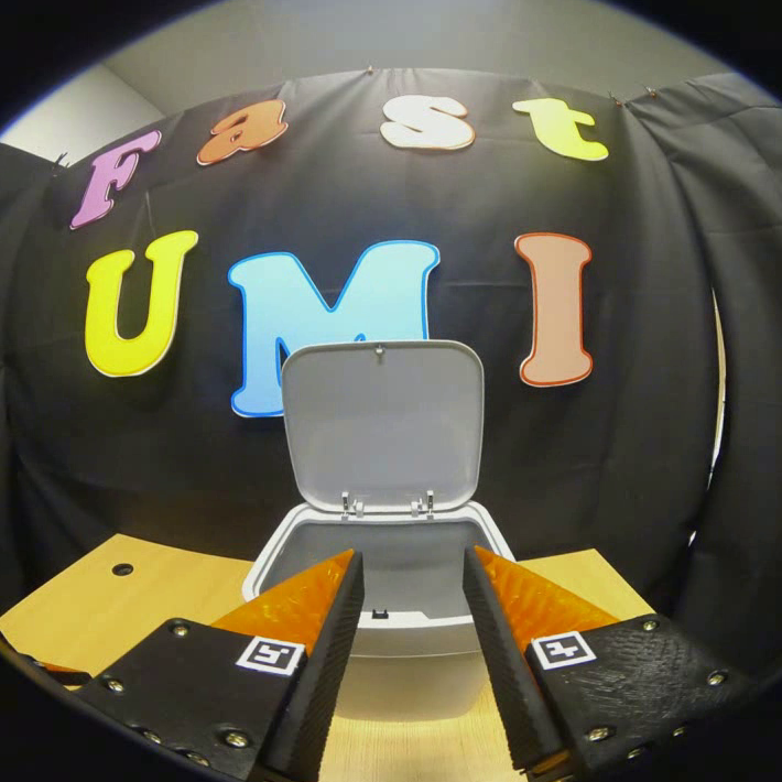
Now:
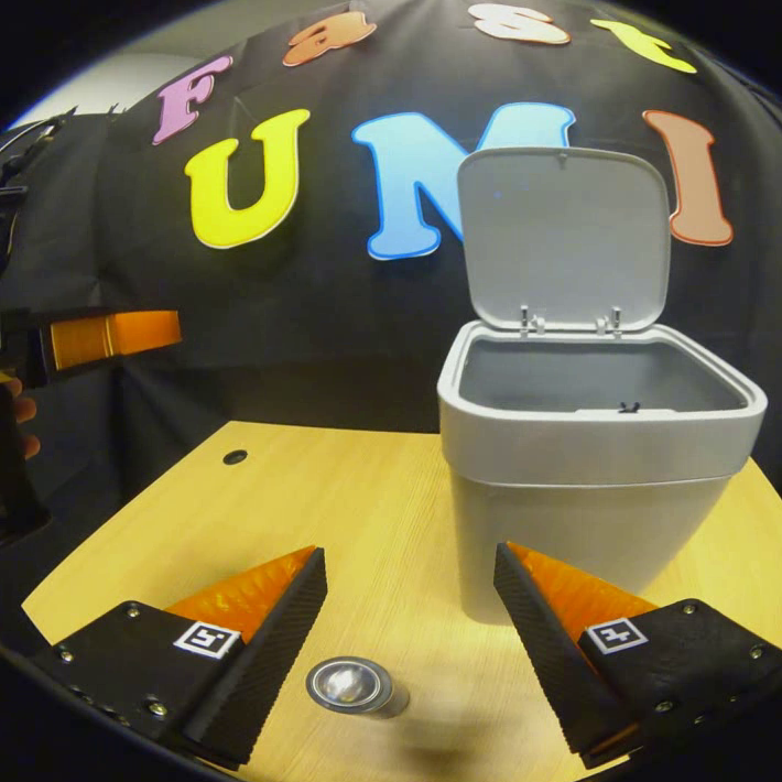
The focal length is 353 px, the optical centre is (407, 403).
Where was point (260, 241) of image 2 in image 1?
[141, 377]
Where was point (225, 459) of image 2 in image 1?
[114, 570]
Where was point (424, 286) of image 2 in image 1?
[279, 445]
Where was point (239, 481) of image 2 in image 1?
[127, 592]
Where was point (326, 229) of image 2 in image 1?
[200, 371]
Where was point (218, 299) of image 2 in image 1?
[105, 421]
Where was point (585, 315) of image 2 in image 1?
[401, 498]
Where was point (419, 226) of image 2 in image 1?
[276, 385]
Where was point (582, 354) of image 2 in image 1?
[400, 529]
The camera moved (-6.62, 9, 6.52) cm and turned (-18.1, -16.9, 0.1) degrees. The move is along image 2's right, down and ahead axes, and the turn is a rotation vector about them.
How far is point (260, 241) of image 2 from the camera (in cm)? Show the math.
In image 1: (141, 377)
Lens distortion: too large to triangulate
Estimated depth: about 53.5 cm
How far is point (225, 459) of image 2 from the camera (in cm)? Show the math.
In image 1: (114, 570)
Lens distortion: too large to triangulate
Estimated depth: about 64.8 cm
